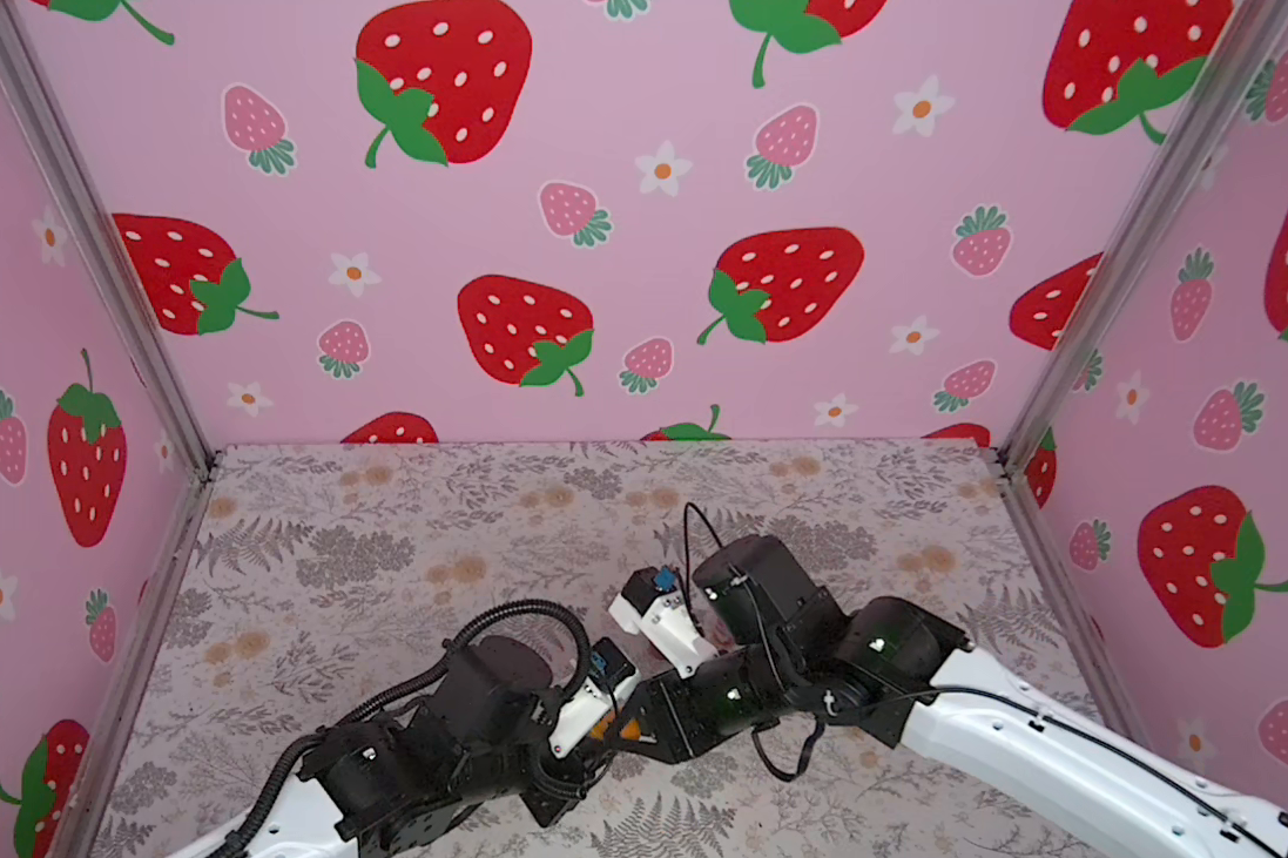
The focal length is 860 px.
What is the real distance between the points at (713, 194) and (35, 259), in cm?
74.3
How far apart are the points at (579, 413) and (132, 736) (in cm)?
69.5
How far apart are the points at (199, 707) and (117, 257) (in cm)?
53.4
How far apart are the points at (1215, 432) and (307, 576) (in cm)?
104.4
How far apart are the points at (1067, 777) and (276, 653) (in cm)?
84.0
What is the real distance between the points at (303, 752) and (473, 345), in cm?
72.0
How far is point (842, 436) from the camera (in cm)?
125.7
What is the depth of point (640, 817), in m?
0.902
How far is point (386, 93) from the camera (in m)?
0.890
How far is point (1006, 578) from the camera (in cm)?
110.7
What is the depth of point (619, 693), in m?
0.659
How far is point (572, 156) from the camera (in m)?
0.946
